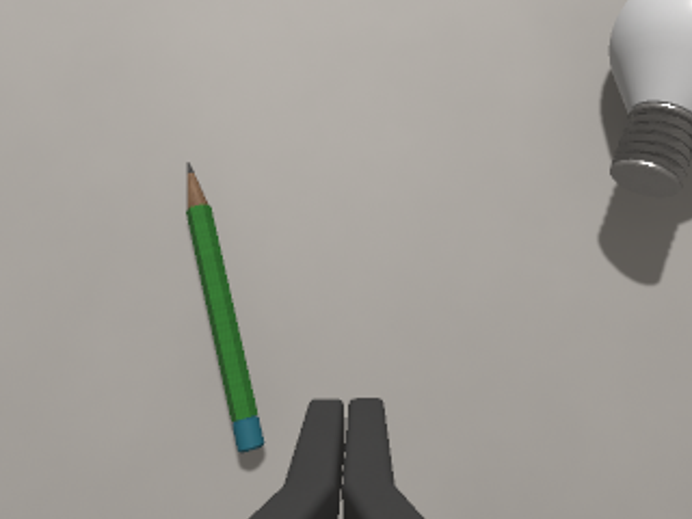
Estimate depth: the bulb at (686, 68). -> 0.230 m
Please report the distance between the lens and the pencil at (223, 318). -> 0.249 m
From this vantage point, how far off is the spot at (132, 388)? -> 0.252 m
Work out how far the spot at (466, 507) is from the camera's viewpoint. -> 0.249 m
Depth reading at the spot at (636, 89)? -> 0.244 m
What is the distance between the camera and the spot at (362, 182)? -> 0.269 m
